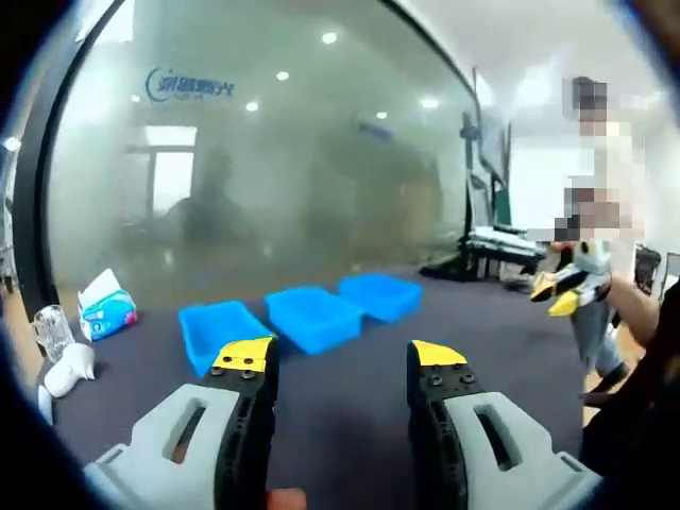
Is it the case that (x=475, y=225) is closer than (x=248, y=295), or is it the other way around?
(x=248, y=295)

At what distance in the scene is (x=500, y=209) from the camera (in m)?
1.245

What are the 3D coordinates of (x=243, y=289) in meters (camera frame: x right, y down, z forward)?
(-0.262, 0.109, 0.524)

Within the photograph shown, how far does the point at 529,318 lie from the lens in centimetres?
37.9

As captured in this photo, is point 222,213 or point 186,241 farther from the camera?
point 222,213

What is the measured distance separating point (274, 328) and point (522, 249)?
79.5cm

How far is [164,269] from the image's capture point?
0.380 meters

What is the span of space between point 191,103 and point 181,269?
1.273 feet

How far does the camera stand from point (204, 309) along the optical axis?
0.324 m

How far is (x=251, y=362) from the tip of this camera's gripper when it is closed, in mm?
59

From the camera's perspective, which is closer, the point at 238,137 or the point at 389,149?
the point at 238,137

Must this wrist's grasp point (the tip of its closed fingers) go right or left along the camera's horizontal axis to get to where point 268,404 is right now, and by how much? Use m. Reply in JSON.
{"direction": "left", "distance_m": 0.028}

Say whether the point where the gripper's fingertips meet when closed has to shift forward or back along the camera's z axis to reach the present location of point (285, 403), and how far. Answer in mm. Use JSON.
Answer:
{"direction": "forward", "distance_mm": 86}

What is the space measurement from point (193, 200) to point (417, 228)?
0.896 meters

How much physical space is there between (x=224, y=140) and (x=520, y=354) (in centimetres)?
74.2

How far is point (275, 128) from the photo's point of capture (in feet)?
1.676

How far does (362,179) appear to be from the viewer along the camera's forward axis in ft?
2.441

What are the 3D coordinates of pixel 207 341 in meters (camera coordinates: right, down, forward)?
(-0.224, 0.153, 0.289)

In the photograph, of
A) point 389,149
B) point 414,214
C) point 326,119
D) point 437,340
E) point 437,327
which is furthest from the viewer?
point 414,214

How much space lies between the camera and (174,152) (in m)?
0.356

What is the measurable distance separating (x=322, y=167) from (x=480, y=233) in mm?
594

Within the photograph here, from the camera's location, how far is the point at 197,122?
14.71 inches

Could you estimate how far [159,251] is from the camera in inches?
14.55

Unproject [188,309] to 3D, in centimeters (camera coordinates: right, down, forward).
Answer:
(-27.2, 10.9, 30.7)

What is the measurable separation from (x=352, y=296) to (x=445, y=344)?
0.233m

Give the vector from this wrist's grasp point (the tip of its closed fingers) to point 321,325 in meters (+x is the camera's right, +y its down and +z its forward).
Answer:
(-0.035, 0.067, 0.196)

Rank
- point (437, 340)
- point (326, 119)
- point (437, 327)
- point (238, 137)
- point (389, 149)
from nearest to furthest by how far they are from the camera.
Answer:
point (437, 340)
point (437, 327)
point (238, 137)
point (326, 119)
point (389, 149)
